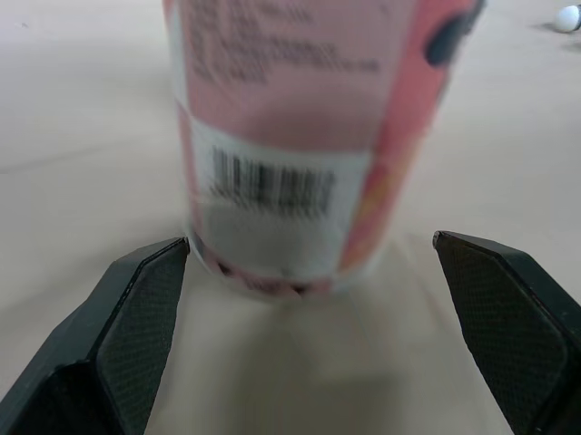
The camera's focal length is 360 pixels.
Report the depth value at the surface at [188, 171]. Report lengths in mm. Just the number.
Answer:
80
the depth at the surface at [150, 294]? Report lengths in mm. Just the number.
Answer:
76
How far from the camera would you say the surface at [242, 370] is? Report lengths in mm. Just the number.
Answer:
89
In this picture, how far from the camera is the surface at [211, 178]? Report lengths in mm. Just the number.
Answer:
70
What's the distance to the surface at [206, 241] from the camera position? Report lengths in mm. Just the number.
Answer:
95
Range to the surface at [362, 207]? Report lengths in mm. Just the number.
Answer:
80
